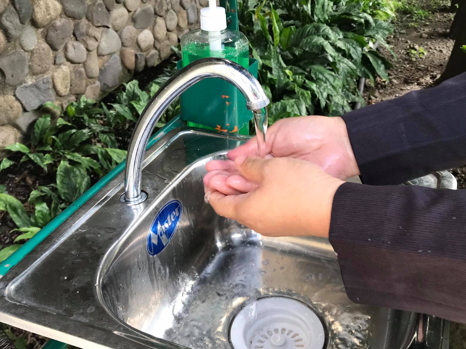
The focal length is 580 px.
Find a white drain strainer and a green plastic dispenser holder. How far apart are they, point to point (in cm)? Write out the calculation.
White drain strainer: pixel (277, 335), depth ~ 81.4 cm
Green plastic dispenser holder: pixel (218, 92), depth ~ 89.7 cm
Difference in the image plane ~ 36.4 cm
Depth difference = 89.7 - 81.4 = 8.3 cm
Distance = sqrt(difference in the image plane**2 + depth difference**2) = sqrt(36.4**2 + 8.3**2) = 37.3 cm
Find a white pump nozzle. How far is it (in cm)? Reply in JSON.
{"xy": [212, 10], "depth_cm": 80.1}
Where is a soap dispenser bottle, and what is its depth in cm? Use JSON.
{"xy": [214, 33], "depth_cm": 86.3}
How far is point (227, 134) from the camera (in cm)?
93.5
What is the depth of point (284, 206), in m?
0.61
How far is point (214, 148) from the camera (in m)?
0.91
